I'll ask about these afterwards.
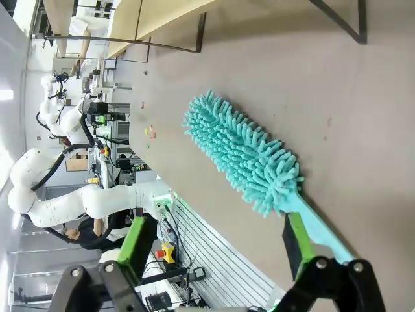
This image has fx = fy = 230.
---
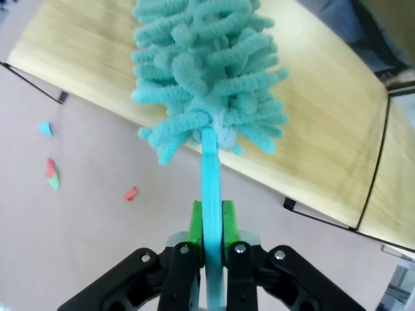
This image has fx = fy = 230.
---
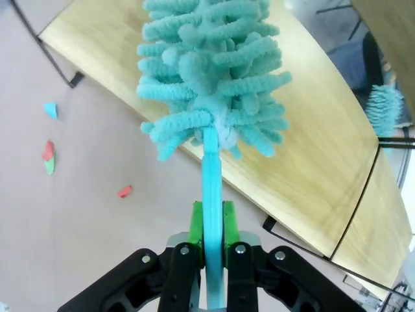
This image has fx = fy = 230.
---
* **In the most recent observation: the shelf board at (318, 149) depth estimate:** 0.238 m
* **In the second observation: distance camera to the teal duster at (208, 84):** 0.094 m
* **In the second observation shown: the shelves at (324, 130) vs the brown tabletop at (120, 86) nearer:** the brown tabletop
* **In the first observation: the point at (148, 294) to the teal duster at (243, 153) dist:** 1.050 m
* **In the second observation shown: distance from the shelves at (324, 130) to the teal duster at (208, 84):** 0.165 m
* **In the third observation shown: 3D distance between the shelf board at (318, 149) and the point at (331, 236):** 0.119 m
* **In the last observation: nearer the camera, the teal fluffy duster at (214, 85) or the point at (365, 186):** the teal fluffy duster at (214, 85)
